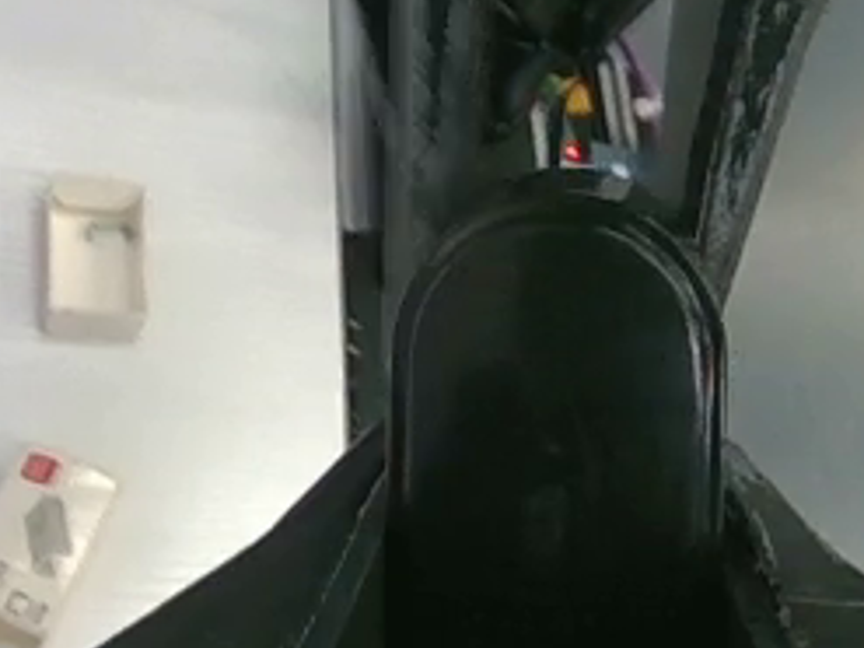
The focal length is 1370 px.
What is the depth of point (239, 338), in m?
0.460
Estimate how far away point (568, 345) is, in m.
0.106
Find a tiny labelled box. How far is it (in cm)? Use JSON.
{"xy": [15, 576], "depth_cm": 37.2}
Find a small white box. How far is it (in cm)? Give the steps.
Location: (92, 215)
Edge pixels: (47, 259), (141, 259)
Span in pixels = 141 − 47 = 94 px
Actual span ≈ 3.0 cm
Depth = focal length × actual span / span in pixels = 1370 × 3.0 / 94 = 43.7 cm
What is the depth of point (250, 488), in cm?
43.5
